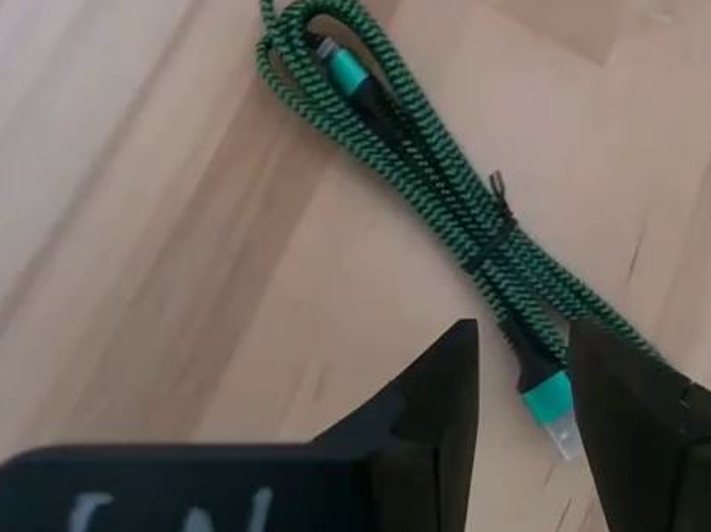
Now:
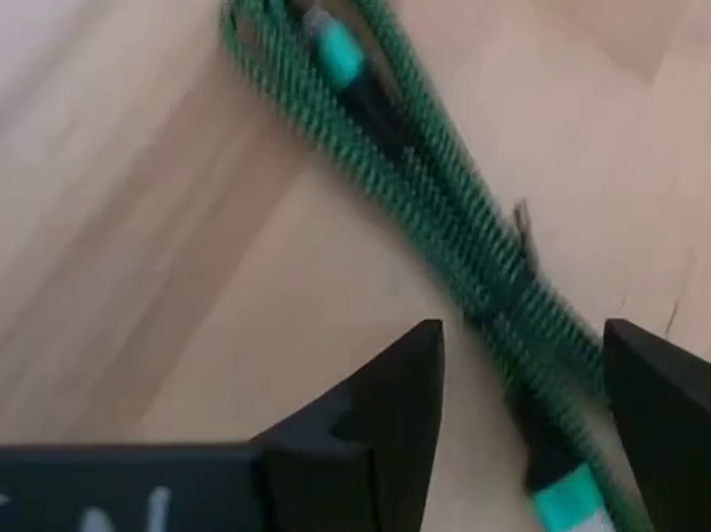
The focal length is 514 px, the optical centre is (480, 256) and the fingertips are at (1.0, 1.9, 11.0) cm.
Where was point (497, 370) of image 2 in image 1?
[489, 302]
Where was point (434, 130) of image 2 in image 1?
[426, 124]
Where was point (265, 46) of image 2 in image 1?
[292, 77]
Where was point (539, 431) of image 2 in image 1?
[526, 346]
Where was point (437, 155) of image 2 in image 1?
[430, 143]
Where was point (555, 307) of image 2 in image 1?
[530, 254]
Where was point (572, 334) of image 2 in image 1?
[545, 273]
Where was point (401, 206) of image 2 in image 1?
[403, 186]
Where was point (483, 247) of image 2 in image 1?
[470, 212]
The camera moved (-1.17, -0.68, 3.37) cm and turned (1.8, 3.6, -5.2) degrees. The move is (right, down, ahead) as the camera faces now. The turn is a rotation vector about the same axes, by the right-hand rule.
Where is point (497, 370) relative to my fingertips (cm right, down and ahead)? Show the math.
Match in image 1: (489, 302)
Lens distortion: small
With the camera's turn undone = (489, 302) rotated by (-1.8, -3.6, 5.2) degrees = (452, 318)
Disparity in y = 318 - 370 = -52 px
Pixels from centre = 318 - 256 = 62 px
Depth = (focal length · move down - pixels from centre · move ahead) / disparity = (514 · (-0.68) - 62 · 3.37) / (-52) = (-349.52 - 208.94) / (-52) = -558.46 / (-52) = 10.7 cm
Right of the camera = (x - centre x) · depth / focal length = (497 - 480) · 10.7 / 514 = 0.4 cm
Down from the camera = (y - centre y) · depth / focal length = (370 - 256) · 10.7 / 514 = 2.4 cm
From the fingertips = (right, down, depth) - fingertips = (0.4, 2.4, 10.7) - (1.0, 1.9, 11.0) = (-0.6, 0.5, -0.3) cm
Would the fingertips close on that exact spot? yes
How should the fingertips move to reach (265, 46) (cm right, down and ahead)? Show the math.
Match in image 1: (292, 77)
Lens distortion: small
With the camera's turn undone = (292, 77) rotated by (-1.8, -3.6, 5.2) degrees = (274, 73)
Disparity in y = 73 - 46 = 27 px
Pixels from centre = 73 - 256 = -183 px
Depth = (focal length · move down - pixels from centre · move ahead) / disparity = (514 · (-0.68) - (-183) · 3.37) / 27 = (-349.52 - (-616.71)) / 27 = 267.19 / 27 = 9.9 cm
Right of the camera = (x - centre x) · depth / focal length = (265 - 480) · 9.9 / 514 = -4.1 cm
Down from the camera = (y - centre y) · depth / focal length = (46 - 256) · 9.9 / 514 = -4.0 cm
From the fingertips = (right, down, depth) - fingertips = (-4.1, -4.0, 9.9) - (1.0, 1.9, 11.0) = (-5.1, -5.9, -1.1) cm
Would the fingertips close on that exact spot? no
